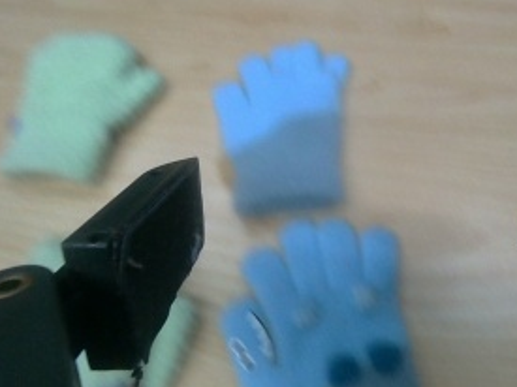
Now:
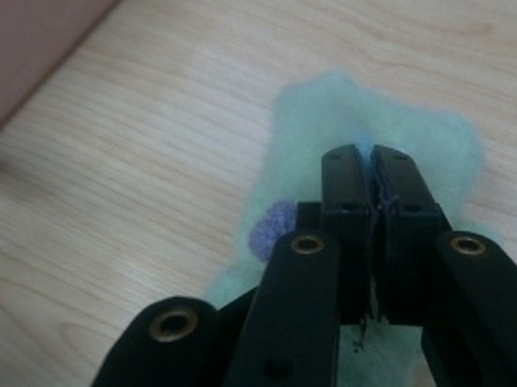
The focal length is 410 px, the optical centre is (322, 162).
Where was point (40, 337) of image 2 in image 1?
out of view
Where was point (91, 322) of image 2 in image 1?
out of view
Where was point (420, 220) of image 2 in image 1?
on the gripper
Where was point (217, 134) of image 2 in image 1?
out of view
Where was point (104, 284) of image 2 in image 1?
out of view
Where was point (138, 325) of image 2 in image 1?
on the gripper
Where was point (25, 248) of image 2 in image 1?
out of view
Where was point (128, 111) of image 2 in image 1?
out of view
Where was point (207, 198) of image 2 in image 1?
out of view
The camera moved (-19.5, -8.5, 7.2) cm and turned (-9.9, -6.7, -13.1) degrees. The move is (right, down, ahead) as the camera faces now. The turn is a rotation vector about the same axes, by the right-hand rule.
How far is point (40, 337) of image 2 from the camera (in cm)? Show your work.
Same point in image 1: out of view, so can't triangulate
Estimated depth ~ 16.6 cm
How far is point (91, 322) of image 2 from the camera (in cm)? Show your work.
Same point in image 1: out of view, so can't triangulate
Estimated depth ~ 16.8 cm
